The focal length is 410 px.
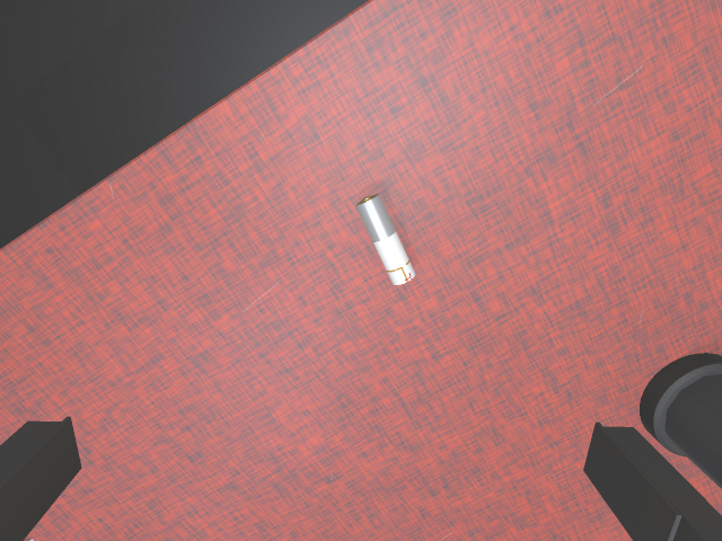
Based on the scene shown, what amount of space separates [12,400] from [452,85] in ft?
1.379

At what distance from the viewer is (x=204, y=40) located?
109.8 cm

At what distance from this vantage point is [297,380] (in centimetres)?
33.4

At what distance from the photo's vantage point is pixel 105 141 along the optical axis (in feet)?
3.824

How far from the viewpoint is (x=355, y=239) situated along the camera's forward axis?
30.1cm

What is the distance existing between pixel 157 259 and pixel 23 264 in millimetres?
98

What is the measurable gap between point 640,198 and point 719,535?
300 millimetres

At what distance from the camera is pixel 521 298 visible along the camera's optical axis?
1.043 feet

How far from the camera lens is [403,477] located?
36.5 cm

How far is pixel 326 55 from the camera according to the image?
0.870 feet

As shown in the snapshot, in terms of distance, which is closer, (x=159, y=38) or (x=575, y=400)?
(x=575, y=400)

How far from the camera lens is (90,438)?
345 mm

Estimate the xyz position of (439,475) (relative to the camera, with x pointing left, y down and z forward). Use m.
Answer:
(-0.070, 0.184, 0.365)

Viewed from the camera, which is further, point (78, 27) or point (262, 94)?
point (78, 27)

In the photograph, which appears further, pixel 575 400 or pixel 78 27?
pixel 78 27

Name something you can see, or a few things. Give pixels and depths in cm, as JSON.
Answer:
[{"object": "battery", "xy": [385, 239], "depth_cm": 28.3}]

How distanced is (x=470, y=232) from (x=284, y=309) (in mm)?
153

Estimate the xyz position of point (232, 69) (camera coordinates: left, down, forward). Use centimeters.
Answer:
(35.3, -55.5, 112.0)
